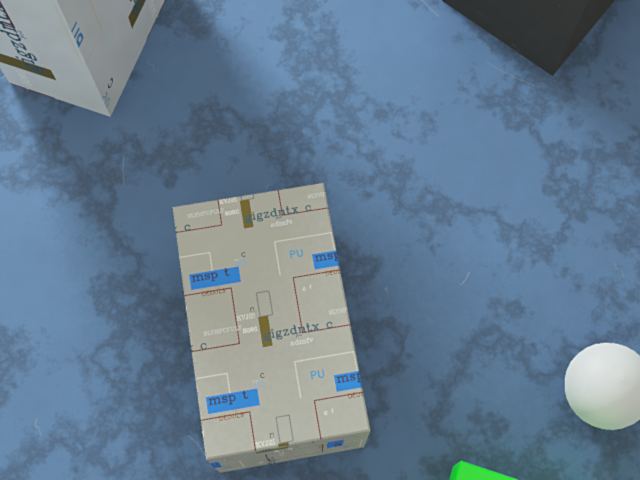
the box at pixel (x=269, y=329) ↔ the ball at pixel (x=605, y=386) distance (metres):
0.16
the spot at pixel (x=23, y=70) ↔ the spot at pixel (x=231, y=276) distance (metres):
0.18
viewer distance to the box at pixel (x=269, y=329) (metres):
0.44
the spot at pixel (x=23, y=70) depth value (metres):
0.53
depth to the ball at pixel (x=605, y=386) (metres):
0.46
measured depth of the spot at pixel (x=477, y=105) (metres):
0.55
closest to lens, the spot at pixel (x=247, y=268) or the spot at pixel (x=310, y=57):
spot at pixel (x=247, y=268)
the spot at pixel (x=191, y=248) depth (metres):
0.46
